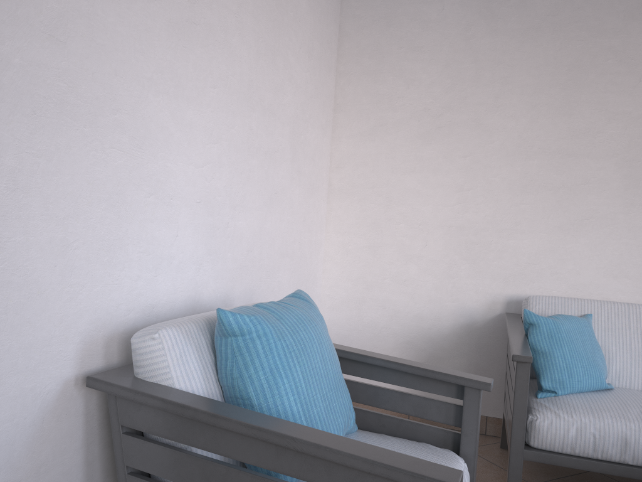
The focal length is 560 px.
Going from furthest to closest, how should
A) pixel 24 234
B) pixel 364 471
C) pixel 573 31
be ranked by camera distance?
pixel 573 31
pixel 24 234
pixel 364 471

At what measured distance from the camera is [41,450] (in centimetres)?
117

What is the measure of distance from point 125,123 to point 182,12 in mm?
420

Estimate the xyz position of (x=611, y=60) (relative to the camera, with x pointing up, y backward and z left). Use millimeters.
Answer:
(880, -2714, -1418)

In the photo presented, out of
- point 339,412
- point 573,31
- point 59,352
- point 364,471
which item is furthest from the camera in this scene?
point 573,31

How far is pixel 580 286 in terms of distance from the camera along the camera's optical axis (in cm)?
276

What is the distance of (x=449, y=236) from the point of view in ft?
9.62

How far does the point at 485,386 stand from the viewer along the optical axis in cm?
161

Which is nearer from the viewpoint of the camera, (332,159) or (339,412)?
(339,412)

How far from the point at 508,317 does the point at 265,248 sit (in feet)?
4.11

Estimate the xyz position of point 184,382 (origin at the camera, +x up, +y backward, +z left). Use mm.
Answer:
(-317, -1248, 306)

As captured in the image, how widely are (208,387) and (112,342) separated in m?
0.28

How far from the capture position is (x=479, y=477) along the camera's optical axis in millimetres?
2368

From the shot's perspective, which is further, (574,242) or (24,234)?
(574,242)

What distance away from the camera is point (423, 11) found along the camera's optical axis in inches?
117

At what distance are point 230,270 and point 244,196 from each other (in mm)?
283

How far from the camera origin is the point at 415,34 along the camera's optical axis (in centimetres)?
298

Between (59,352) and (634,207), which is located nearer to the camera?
(59,352)

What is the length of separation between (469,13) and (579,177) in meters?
1.02

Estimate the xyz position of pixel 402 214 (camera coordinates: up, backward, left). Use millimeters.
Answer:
(144, -3001, -442)

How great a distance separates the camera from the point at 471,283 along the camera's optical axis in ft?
9.52

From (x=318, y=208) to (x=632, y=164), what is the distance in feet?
5.11

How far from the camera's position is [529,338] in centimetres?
232
